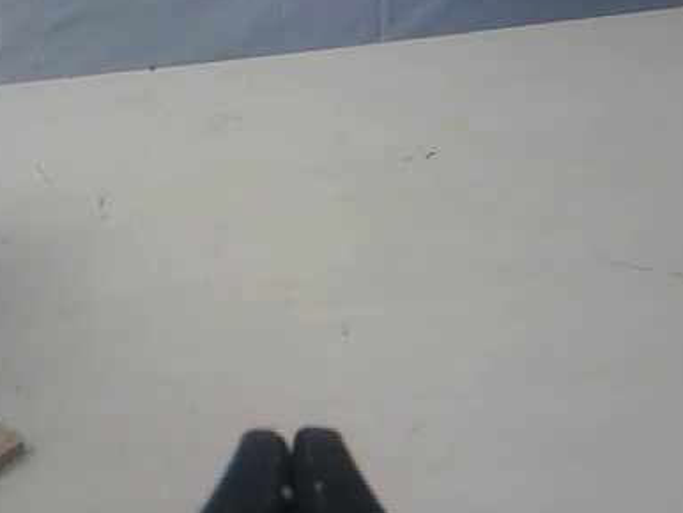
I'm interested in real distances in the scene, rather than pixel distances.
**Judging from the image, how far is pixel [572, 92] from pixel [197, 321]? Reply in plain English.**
From pixel [572, 92] to pixel [197, 321] it is 31.9 cm.

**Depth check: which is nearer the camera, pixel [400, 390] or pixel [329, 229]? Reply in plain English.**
Out of pixel [400, 390] and pixel [329, 229], closest to the camera is pixel [400, 390].

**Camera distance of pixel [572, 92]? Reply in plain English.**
The z-distance from the camera to pixel [572, 92] is 59.7 cm.

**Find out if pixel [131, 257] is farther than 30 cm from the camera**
Yes.

